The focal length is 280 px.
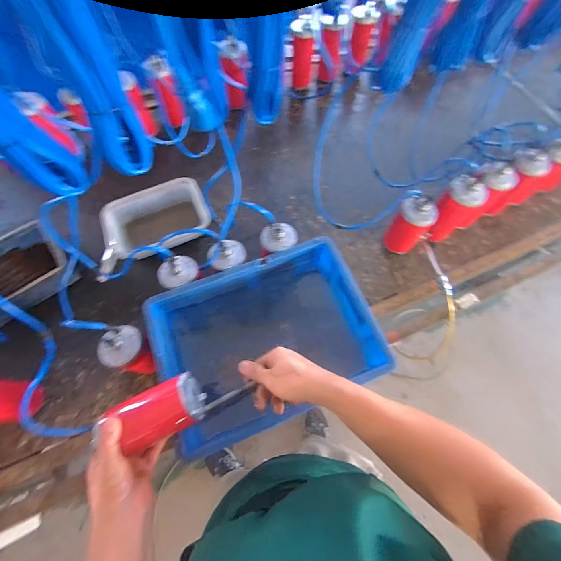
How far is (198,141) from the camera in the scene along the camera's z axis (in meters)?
0.722

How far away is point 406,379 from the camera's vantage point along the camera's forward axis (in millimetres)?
1366

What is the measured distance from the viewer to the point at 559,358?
135.7 cm

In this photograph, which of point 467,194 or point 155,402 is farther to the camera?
point 467,194

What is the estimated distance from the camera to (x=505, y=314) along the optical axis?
4.777ft

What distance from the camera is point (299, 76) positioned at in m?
0.922

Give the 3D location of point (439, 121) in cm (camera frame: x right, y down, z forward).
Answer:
(55.5, -55.3, 96.0)

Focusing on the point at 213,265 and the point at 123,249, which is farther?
the point at 123,249

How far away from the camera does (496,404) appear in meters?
1.431

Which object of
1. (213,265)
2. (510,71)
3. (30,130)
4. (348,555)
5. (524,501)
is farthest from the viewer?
(510,71)

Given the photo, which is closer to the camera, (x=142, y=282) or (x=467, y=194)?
(x=467, y=194)

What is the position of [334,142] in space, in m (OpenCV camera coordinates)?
(0.174, -0.441, 0.883)

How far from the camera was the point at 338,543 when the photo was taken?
23.1cm

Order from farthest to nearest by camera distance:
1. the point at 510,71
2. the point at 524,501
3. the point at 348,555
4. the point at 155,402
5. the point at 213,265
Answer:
1. the point at 510,71
2. the point at 213,265
3. the point at 155,402
4. the point at 524,501
5. the point at 348,555

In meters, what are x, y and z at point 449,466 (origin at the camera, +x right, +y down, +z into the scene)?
(0.187, 0.207, 0.306)

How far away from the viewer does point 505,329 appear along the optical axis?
4.788 feet

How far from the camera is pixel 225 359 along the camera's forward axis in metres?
0.726

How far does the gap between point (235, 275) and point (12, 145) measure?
0.365 meters

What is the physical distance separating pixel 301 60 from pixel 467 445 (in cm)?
108.1

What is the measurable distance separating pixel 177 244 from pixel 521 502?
63.2cm

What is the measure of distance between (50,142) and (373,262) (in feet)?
2.177

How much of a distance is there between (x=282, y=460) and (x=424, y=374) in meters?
1.108

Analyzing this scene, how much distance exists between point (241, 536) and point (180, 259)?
1.476ft
